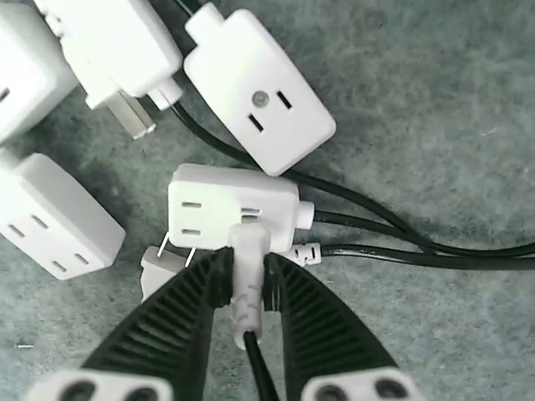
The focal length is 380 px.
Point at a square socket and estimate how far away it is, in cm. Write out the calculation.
Pixel: (51, 213)
Endpoints: (21, 250), (76, 181)
Apparent size = √((76 - 21)² + (250 - 181)²) = 88 px
Actual size ≈ 3.7 cm
Distance from the camera = focal length · actual size / apparent size = 380 · 3.7 / 88 = 16.0 cm
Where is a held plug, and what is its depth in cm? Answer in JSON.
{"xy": [250, 243], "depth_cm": 13.5}
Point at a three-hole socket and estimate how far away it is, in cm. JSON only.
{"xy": [258, 100], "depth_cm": 12.7}
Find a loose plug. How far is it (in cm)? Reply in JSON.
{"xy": [160, 266], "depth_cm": 16.9}
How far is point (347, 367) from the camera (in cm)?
8.3
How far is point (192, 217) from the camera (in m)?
0.151
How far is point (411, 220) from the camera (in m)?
0.156
